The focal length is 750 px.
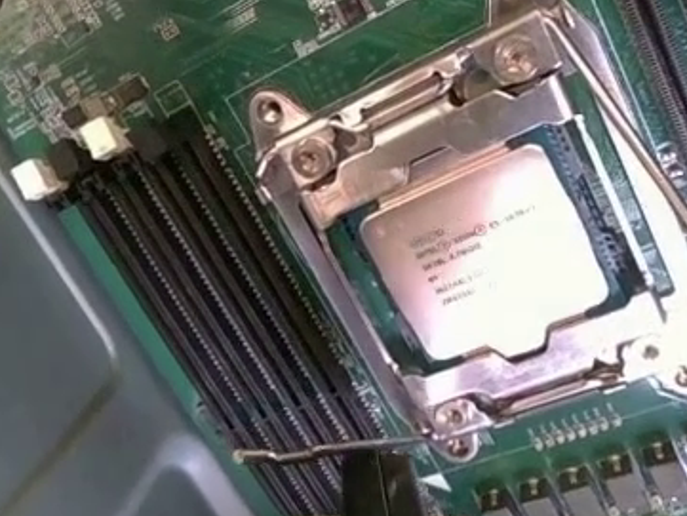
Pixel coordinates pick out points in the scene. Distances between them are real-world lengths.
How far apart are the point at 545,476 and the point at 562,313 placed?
0.167ft

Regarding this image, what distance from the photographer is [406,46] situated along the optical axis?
0.153 metres

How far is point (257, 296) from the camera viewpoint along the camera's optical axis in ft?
0.599

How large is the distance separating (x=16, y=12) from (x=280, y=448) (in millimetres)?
125

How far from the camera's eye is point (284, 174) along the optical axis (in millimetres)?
166

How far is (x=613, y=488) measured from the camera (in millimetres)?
180

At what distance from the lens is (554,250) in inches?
6.19

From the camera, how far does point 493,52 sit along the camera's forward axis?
144 millimetres

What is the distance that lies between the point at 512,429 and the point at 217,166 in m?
0.095

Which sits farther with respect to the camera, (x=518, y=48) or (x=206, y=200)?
(x=206, y=200)

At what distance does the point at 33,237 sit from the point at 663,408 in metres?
0.155

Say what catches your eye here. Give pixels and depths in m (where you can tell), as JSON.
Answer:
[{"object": "cpu", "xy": [490, 250], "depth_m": 0.159}, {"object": "thin wire lever", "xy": [307, 452]}, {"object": "green board", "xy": [122, 18], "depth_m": 0.161}]

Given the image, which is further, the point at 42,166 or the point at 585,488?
the point at 585,488

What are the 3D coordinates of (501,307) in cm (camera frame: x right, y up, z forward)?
(3.4, -1.1, 16.4)

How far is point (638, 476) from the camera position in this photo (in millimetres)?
182

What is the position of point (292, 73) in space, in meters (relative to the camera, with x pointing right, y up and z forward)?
(-0.011, 0.040, 0.160)

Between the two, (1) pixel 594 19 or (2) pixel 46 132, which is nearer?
(1) pixel 594 19

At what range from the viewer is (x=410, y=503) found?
12.5cm
